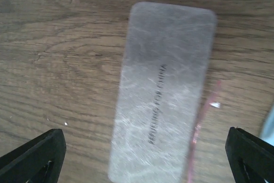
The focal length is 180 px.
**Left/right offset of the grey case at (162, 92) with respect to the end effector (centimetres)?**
right 1.3

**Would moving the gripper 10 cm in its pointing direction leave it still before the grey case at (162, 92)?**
No

